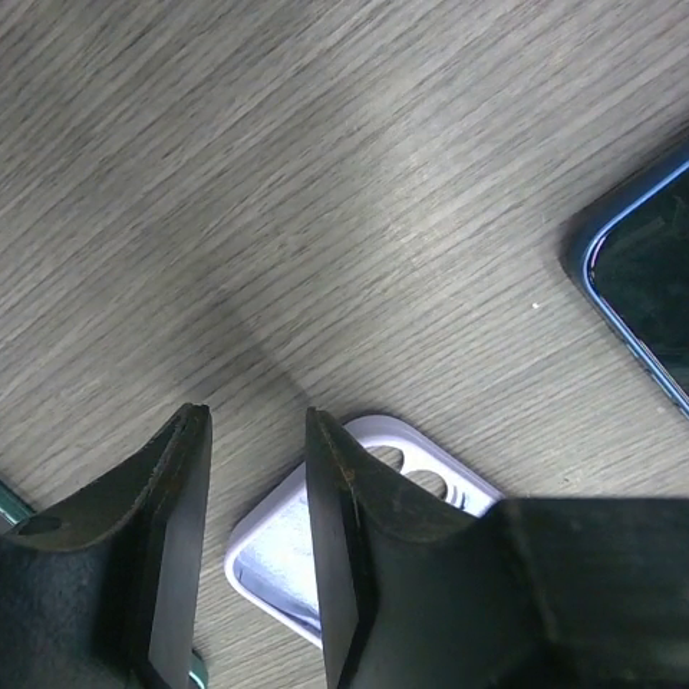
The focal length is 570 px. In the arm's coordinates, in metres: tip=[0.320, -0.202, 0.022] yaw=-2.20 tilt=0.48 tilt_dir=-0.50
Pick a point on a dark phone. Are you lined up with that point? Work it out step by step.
Dark phone: pixel (648, 261)
Going straight down, the gripper lands at: (257, 401)
Error right in the picture ≈ 0.088 m
Error up in the picture ≈ 0.044 m
Picture right, in the arm's axes = (cos(yaw), sin(yaw)) = (cos(-2.20), sin(-2.20)) = (-0.589, -0.808)
Picture up, in the arm's axes = (-sin(yaw), cos(yaw)) = (0.808, -0.589)
Move = error right · picture right + error up · picture up = 0.088 · (-0.589, -0.808) + 0.044 · (0.808, -0.589) = (-0.016, -0.097) m
Goal = tip + move = (0.320, -0.202) + (-0.016, -0.097) = (0.304, -0.299) m
Distance to move = √((-0.016)² + (-0.097)²) = 0.098 m
Lined up (within 0.02 m)? 0.098 ≥ 0.02, so no
